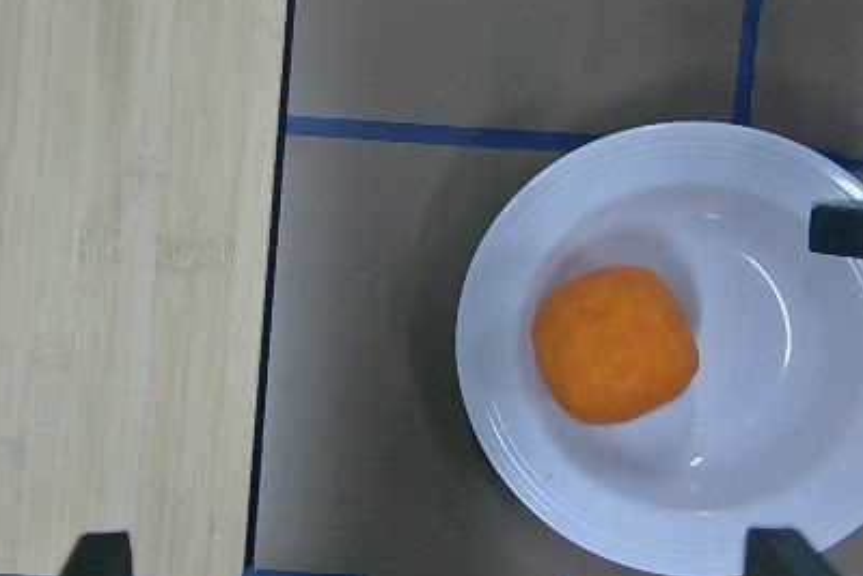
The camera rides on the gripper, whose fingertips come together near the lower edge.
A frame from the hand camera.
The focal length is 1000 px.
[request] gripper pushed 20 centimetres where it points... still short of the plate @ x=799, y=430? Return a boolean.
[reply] true
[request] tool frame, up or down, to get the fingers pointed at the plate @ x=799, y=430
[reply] In the gripper frame, the vertical direction toward the plate @ x=799, y=430 is down.
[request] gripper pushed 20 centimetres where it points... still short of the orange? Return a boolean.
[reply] true
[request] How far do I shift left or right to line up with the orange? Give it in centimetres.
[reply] The horizontal offset in the image from the tool tip to the orange is 11.0 centimetres to the right.
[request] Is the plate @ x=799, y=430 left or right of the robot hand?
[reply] With respect to the fingers, the plate @ x=799, y=430 is located on the right.
